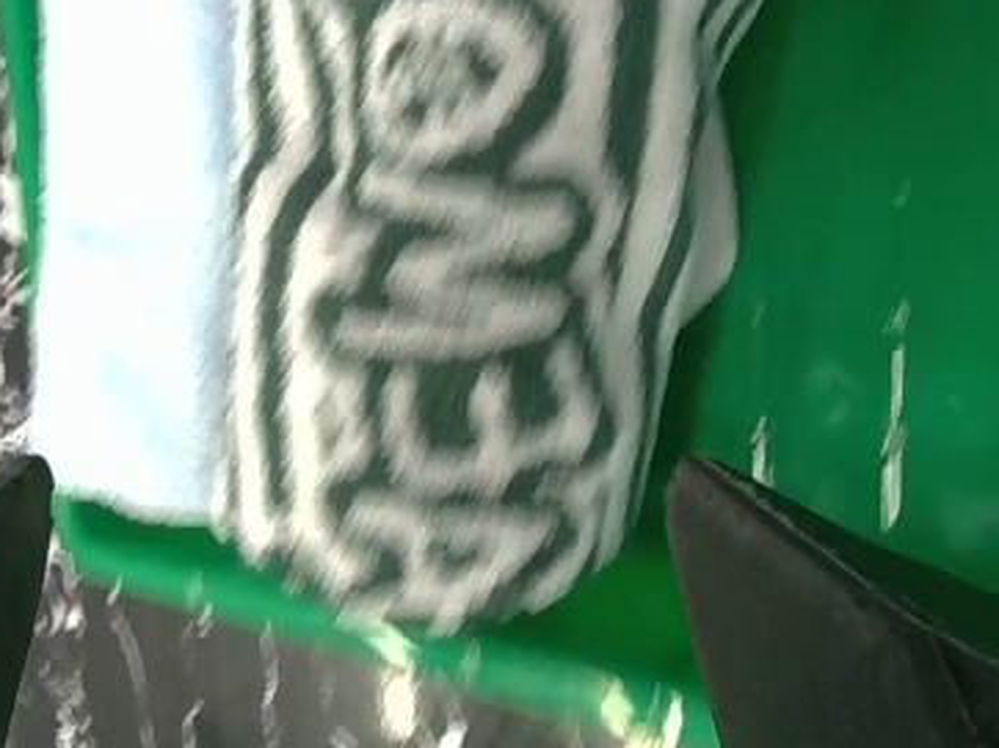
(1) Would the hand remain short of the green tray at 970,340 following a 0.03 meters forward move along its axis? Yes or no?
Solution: Yes
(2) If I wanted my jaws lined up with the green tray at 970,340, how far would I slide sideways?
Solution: Right: 121 millimeters
